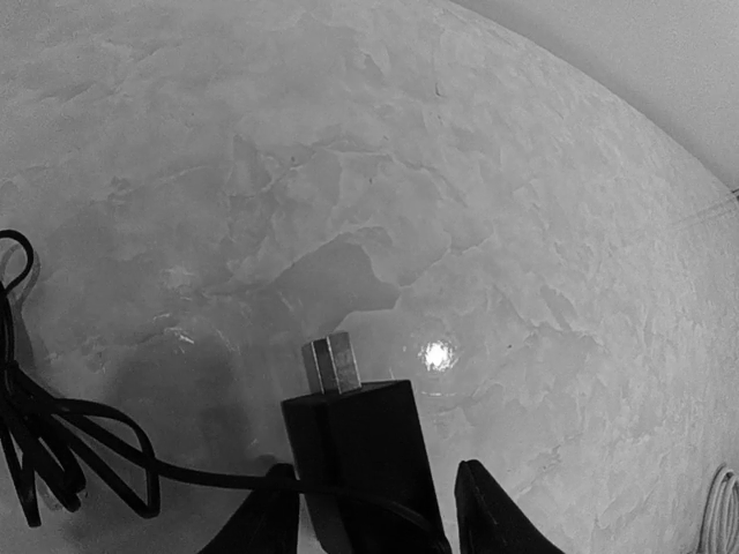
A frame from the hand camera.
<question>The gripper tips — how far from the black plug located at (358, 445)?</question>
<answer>About 1.7 cm from the black plug located at (358, 445).</answer>
